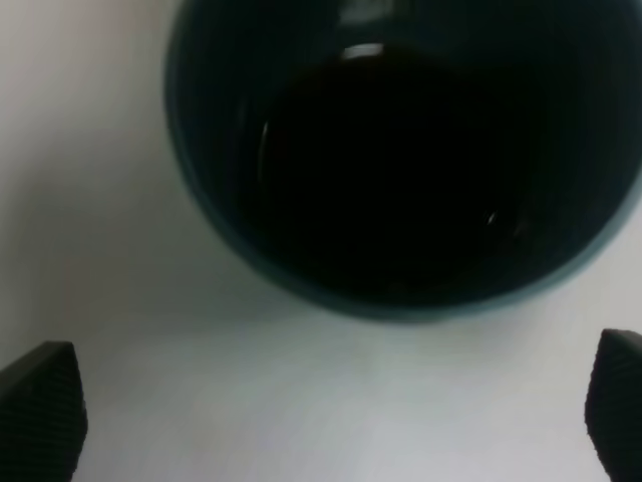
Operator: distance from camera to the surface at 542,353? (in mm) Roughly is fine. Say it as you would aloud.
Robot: Two hundred seven millimetres
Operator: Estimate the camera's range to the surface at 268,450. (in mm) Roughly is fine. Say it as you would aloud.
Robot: Two hundred one millimetres
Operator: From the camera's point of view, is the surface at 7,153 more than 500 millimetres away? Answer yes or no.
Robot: No
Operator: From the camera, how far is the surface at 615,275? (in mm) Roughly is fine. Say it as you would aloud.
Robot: Two hundred eleven millimetres
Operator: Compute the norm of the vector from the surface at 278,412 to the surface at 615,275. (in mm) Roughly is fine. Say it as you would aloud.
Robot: One hundred twenty-three millimetres
